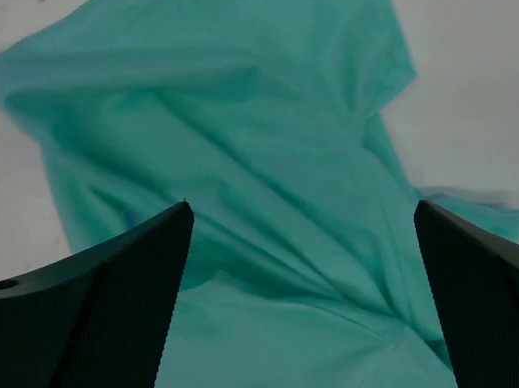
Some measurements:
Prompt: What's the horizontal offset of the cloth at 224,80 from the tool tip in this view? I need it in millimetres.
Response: Looks like 56 mm to the left.

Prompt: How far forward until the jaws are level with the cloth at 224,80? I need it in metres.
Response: 0.131 m more.

